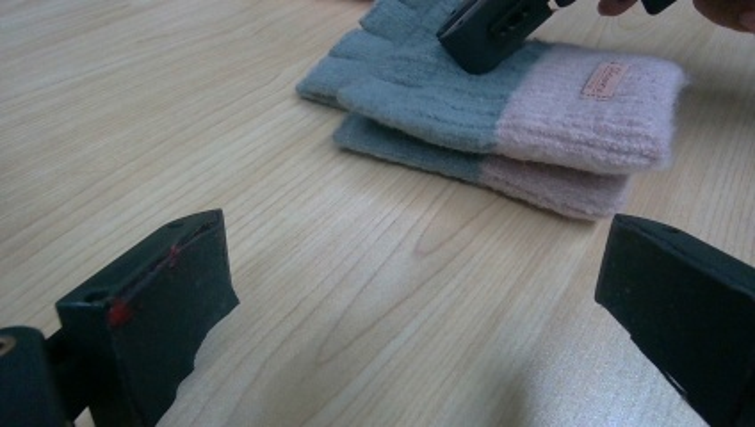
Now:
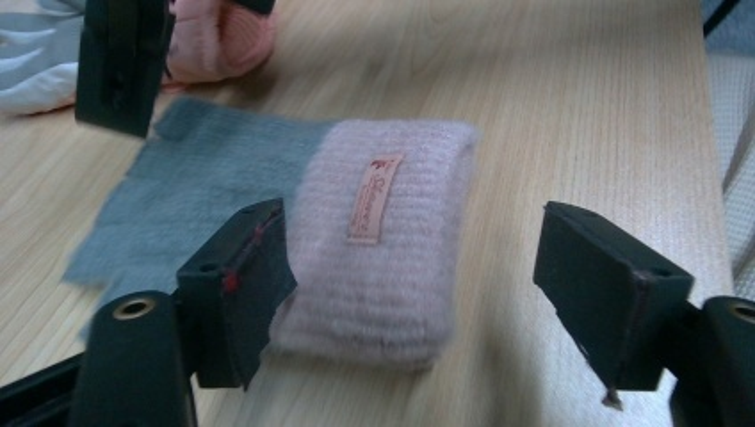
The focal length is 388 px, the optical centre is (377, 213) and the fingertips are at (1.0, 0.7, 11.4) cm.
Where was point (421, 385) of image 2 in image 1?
[584, 236]
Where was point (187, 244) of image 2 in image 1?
[424, 80]
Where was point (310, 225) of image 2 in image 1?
[544, 84]
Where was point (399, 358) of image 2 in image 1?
[574, 206]
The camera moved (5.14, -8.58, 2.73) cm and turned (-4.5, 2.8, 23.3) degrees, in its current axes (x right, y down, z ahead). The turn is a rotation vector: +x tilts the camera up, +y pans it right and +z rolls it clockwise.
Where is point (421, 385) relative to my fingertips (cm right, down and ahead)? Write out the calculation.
In image 1: (584, 236)
Lens distortion: small
With the camera's turn undone = (584, 236) rotated by (4.5, -2.8, -23.3) degrees = (548, 128)
Shift in y = 128 - 385 = -257 px
Pixels from centre = 128 - 213 = -85 px
Depth = (focal length · move down - pixels from centre · move ahead) / shift = (388 · (-8.58) - (-85) · 2.73) / (-257) = (-3329.04 - (-232.05)) / (-257) = -3096.99 / (-257) = 12.1 cm
Right of the camera = (x - centre x) · depth / focal length = (421 - 377) · 12.1 / 388 = 1.4 cm
Down from the camera = (y - centre y) · depth / focal length = (385 - 213) · 12.1 / 388 = 5.4 cm
Offset = (right, down, depth) - fingertips = (1.4, 5.4, 12.1) - (1.0, 0.7, 11.4) = (0.4, 4.7, 0.7) cm
Is that point where the fingertips would close? no
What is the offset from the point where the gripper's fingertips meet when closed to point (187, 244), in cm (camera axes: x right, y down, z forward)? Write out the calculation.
In image 1: (424, 80)
Lens distortion: small
With the camera's turn undone = (424, 80) rotated by (4.5, -2.8, -23.3) degrees = (342, 42)
Shift in y = 42 - 244 = -202 px
Pixels from centre = 42 - 213 = -171 px
Depth = (focal length · move down - pixels from centre · move ahead) / shift = (388 · (-8.58) - (-171) · 2.73) / (-202) = (-3329.04 - (-466.83)) / (-202) = -2862.21 / (-202) = 14.2 cm
Right of the camera = (x - centre x) · depth / focal length = (187 - 377) · 14.2 / 388 = -7.0 cm
Down from the camera = (y - centre y) · depth / focal length = (244 - 213) · 14.2 / 388 = 1.1 cm
Offset = (right, down, depth) - fingertips = (-7.0, 1.1, 14.2) - (1.0, 0.7, 11.4) = (-8.0, 0.4, 2.8) cm
Is that point where the fingertips would close? no
